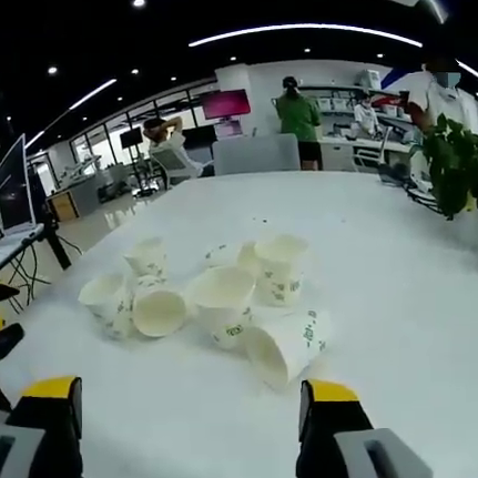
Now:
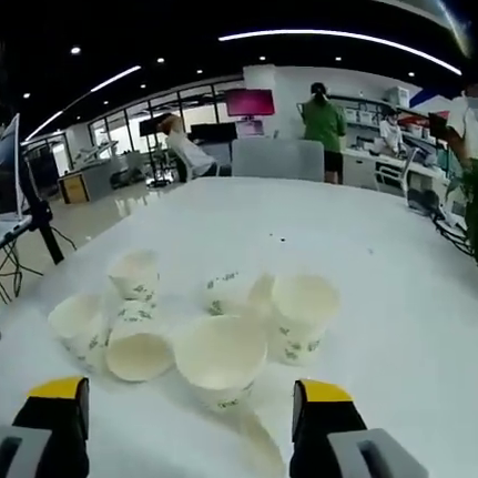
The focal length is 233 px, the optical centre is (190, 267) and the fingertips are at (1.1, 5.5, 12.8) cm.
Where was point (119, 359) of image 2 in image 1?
[143, 319]
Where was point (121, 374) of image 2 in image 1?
[145, 330]
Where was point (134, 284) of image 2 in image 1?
[147, 262]
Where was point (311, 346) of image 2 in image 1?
[293, 286]
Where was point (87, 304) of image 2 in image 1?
[109, 280]
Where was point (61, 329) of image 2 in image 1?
[91, 300]
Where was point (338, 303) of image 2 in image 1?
[307, 247]
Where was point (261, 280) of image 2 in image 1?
[246, 245]
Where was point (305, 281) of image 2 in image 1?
[281, 238]
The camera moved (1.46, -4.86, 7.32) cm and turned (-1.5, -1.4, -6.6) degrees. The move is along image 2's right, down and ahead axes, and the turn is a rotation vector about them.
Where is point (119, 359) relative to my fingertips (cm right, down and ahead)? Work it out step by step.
In image 1: (143, 319)
Lens distortion: too large to triangulate
Estimated depth ≈ 22.7 cm
Right of the camera ≈ -7.6 cm
Down from the camera ≈ 9.8 cm
Offset = (right, down, depth) - fingertips = (-7.6, 9.8, 22.7) - (1.1, 5.5, 12.8) = (-8.7, 4.3, 9.9) cm
Is that point where the fingertips would close? no
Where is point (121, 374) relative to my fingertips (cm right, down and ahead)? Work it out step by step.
In image 1: (145, 330)
Lens distortion: too large to triangulate
Estimated depth ≈ 23.4 cm
Right of the camera ≈ -7.7 cm
Down from the camera ≈ 12.0 cm
Offset = (right, down, depth) - fingertips = (-7.7, 12.0, 23.4) - (1.1, 5.5, 12.8) = (-8.8, 6.5, 10.6) cm
Is that point where the fingertips would close? no
